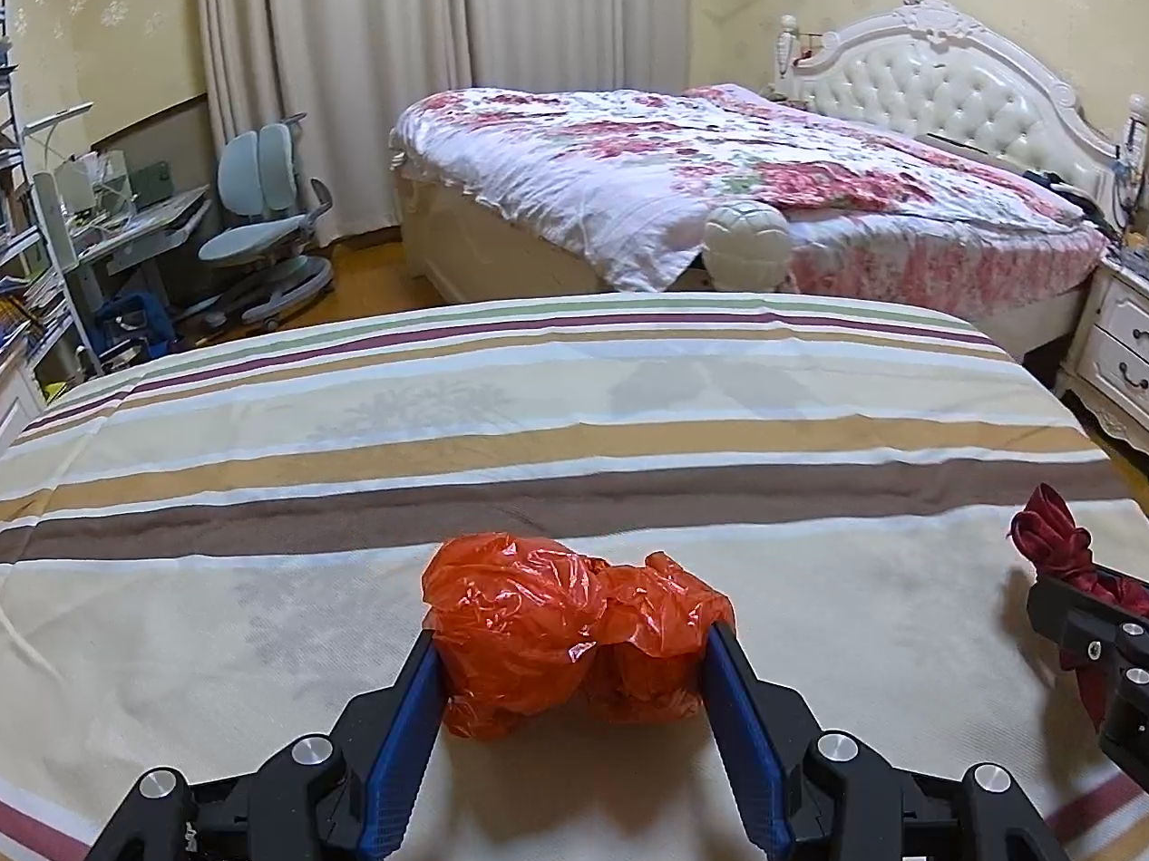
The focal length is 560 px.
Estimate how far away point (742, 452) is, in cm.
21.0
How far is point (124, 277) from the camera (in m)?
1.549
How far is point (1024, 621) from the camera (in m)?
0.143
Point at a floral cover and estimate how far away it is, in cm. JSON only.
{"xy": [618, 178], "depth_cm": 58.6}
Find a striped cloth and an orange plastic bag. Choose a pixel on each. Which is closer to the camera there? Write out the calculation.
Striped cloth: at (189, 563), depth ~ 17.9 cm
Orange plastic bag: at (517, 607), depth ~ 10.2 cm
Compare the depths: 10.2 < 17.9
Answer: orange plastic bag
